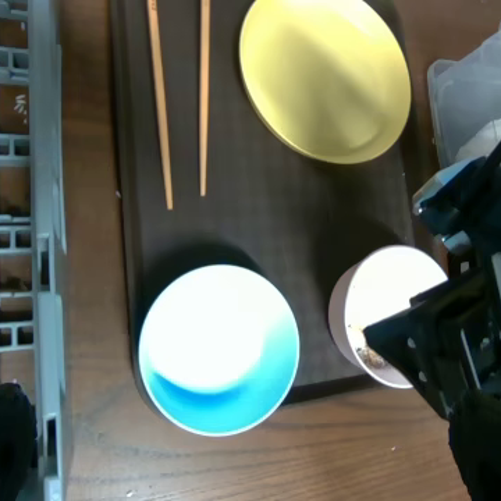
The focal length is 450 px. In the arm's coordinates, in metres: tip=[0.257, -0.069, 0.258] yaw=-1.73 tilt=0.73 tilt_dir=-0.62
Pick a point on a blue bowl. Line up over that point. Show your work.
Blue bowl: at (220, 334)
Where the gripper would land: (109, 354)
Offset right in the image ≈ 0.086 m
Offset up in the image ≈ 0.016 m
Image right, in the arm's axes = (cos(yaw), sin(yaw)) = (cos(-1.73), sin(-1.73)) = (-0.159, -0.987)
Image up, in the arm's axes = (-sin(yaw), cos(yaw)) = (0.987, -0.159)
Move = offset right × image right + offset up × image up = 0.086 × (-0.159, -0.987) + 0.016 × (0.987, -0.159) = (0.002, -0.087) m
New position = tip + move = (0.257, -0.069) + (0.002, -0.087) = (0.259, -0.156) m
Distance to move = √(0.002² + (-0.087)²) = 0.087 m
Lined up to begin with (within 0.02 m)? 0.087 ≥ 0.02, so no
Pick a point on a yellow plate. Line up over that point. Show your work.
Yellow plate: at (323, 60)
Where the gripper would land: (109, 354)
Offset right in the image ≈ 0.184 m
Offset up in the image ≈ 0.281 m
Image right, in the arm's axes = (cos(yaw), sin(yaw)) = (cos(-1.73), sin(-1.73)) = (-0.159, -0.987)
Image up, in the arm's axes = (-sin(yaw), cos(yaw)) = (0.987, -0.159)
Move = offset right × image right + offset up × image up = 0.184 × (-0.159, -0.987) + 0.281 × (0.987, -0.159) = (0.248, -0.226) m
New position = tip + move = (0.257, -0.069) + (0.248, -0.226) = (0.505, -0.295) m
Distance to move = √(0.248² + (-0.226)²) = 0.336 m
Lined up to begin with (within 0.02 m)? 0.336 ≥ 0.02, so no
